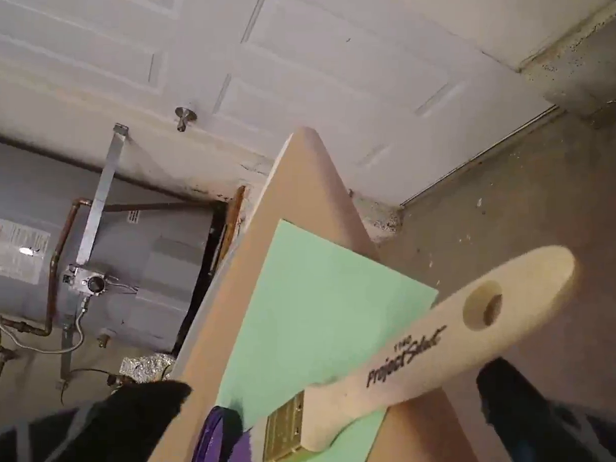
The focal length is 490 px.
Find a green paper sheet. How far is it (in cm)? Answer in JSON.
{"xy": [326, 306], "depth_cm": 22.0}
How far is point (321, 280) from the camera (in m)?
0.236
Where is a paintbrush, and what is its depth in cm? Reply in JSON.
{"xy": [466, 330], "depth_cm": 11.2}
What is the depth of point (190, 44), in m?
1.245
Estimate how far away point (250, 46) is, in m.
1.215
